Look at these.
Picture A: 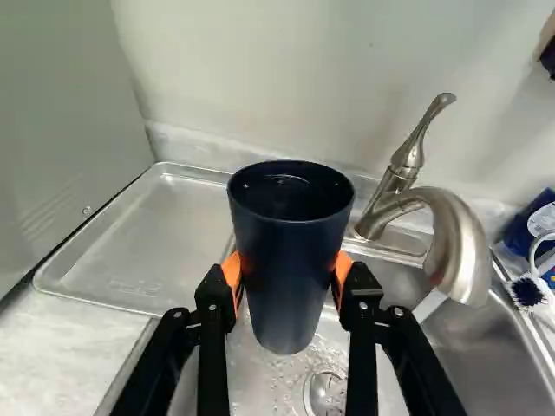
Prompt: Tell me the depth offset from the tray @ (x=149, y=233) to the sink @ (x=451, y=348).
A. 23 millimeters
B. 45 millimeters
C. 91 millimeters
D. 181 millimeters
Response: C

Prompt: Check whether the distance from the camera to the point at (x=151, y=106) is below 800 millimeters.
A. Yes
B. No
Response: A

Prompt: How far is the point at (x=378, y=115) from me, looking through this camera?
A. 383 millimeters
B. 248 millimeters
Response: A

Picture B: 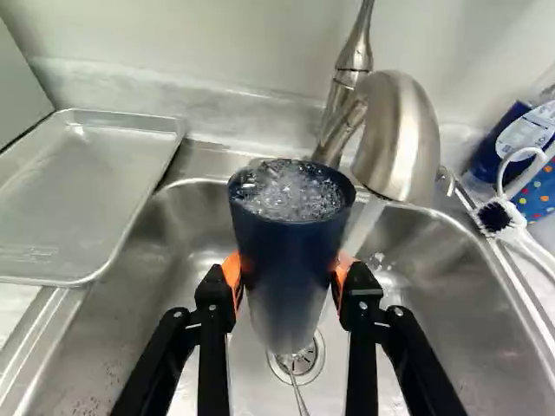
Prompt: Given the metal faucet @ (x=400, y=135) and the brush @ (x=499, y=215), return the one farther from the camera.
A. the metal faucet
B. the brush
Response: B

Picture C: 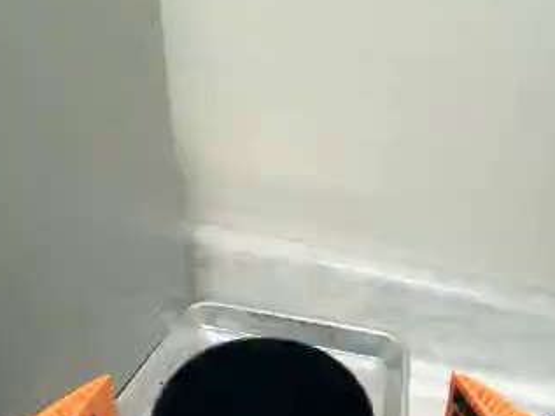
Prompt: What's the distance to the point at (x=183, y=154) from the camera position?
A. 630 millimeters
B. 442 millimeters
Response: B

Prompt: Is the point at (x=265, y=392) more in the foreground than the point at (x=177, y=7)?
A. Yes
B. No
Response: A

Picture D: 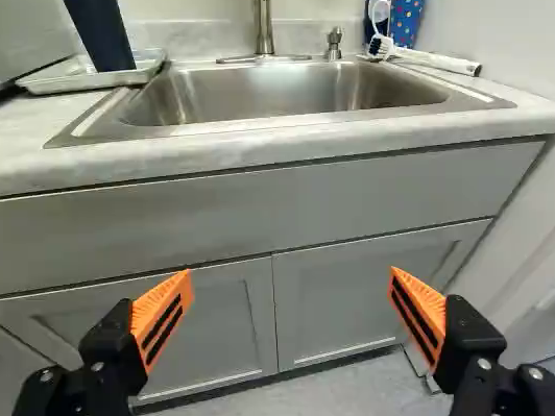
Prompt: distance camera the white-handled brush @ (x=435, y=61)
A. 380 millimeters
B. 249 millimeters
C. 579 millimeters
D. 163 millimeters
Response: C

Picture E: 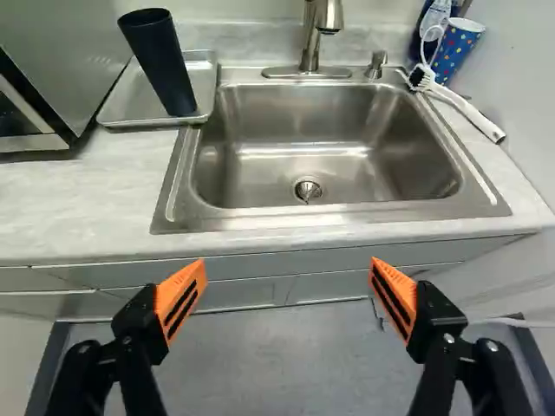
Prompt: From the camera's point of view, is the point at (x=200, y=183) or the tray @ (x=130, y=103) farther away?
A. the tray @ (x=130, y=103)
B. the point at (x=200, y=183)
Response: A

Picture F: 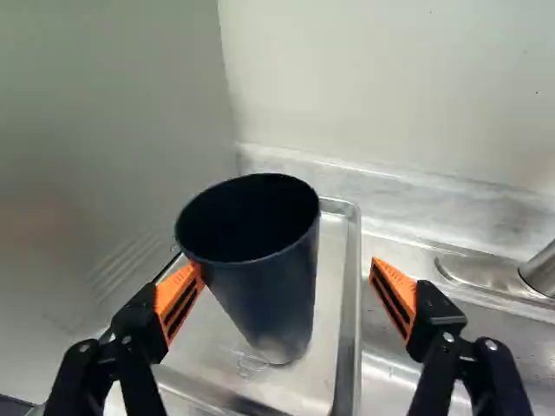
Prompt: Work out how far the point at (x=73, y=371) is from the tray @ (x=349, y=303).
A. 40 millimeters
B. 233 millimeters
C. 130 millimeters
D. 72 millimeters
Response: B

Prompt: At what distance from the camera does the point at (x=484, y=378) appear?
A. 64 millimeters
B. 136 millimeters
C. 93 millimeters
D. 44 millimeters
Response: C

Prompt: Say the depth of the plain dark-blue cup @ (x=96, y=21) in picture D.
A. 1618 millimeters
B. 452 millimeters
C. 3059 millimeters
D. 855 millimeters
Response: B

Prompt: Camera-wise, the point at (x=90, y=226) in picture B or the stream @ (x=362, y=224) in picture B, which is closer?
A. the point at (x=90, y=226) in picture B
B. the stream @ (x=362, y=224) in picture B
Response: B

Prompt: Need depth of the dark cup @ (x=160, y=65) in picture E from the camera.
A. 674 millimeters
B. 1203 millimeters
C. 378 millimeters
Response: C

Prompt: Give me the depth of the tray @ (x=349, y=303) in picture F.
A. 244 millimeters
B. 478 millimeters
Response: A

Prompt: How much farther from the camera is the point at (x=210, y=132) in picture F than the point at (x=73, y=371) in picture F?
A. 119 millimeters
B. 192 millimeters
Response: B

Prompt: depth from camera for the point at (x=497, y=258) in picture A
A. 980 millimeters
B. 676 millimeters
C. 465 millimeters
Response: C

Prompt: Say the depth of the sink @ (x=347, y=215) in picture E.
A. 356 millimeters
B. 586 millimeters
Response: A

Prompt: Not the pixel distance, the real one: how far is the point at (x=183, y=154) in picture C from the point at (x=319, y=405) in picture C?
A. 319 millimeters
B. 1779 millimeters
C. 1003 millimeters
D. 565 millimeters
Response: A

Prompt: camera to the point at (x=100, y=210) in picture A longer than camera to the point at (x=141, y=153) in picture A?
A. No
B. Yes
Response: A

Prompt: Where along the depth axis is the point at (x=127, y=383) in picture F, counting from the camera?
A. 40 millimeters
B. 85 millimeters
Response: B

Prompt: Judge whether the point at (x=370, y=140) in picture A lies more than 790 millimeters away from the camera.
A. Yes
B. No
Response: B

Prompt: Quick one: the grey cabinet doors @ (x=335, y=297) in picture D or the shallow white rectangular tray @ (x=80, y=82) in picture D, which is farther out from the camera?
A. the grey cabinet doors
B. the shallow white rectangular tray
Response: A

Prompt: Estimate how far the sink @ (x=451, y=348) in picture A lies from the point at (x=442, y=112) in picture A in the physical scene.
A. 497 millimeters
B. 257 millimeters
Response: A

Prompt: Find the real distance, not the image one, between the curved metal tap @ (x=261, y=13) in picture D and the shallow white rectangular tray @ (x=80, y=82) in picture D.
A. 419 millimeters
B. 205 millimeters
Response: A

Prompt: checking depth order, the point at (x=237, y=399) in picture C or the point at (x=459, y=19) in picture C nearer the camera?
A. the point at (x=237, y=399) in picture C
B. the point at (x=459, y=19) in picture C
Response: A

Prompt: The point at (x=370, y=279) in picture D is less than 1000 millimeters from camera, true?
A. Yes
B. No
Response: A

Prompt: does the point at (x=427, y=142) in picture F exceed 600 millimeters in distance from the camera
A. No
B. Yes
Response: A

